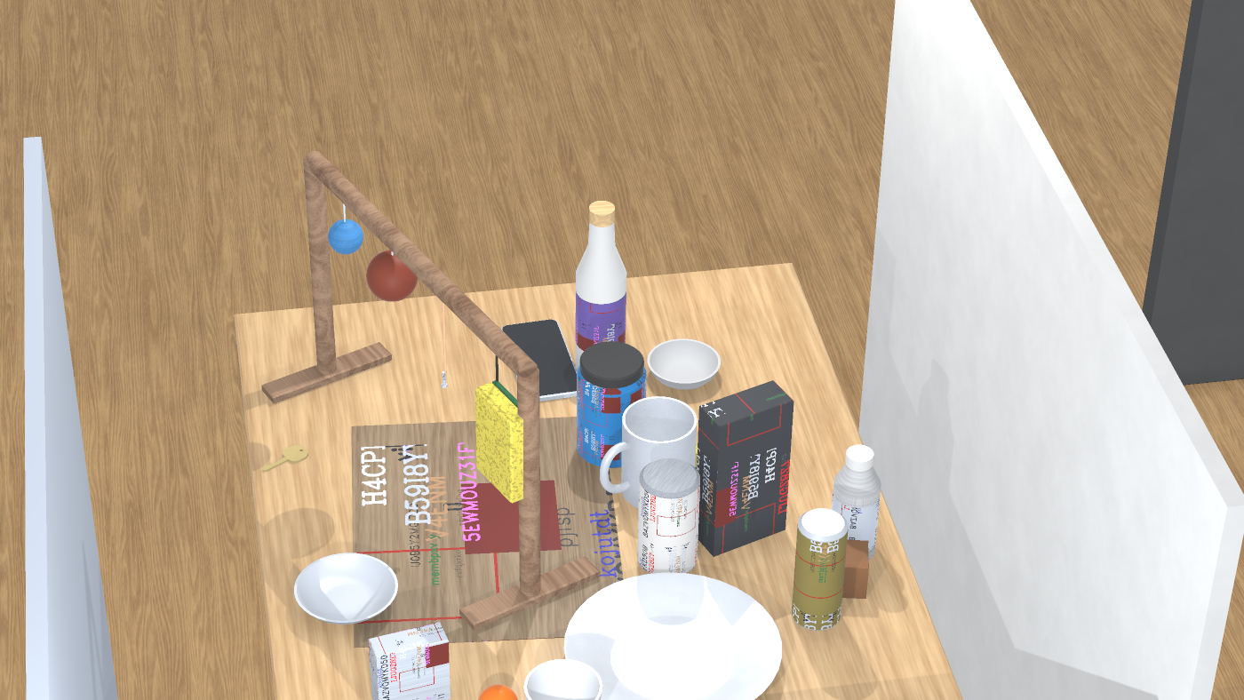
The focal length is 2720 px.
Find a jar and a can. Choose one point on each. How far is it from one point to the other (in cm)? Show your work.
Jar: at (606, 397), depth ~ 305.6 cm
Can: at (668, 516), depth ~ 291.9 cm
Offset in the image plane ~ 14.3 cm
Depth offset = 305.6 - 291.9 = 13.7 cm
Straight-line distance = sqrt(offset in the image plane**2 + depth offset**2) = sqrt(14.3**2 + 13.7**2) = 19.8 cm
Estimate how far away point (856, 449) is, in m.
2.942
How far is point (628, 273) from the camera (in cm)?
499.8
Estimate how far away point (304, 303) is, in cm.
491.0
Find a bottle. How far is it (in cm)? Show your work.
Location: (600, 284)
Opposite edges: (576, 286), (625, 286)
Span in the image = 625 - 576 = 49 px
True span ~ 5.8 cm
Distance from the camera = focal length * true span / span in the image = 2720 * 5.8 / 49 = 322.0 cm
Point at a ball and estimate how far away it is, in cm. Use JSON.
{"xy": [346, 236], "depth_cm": 304.0}
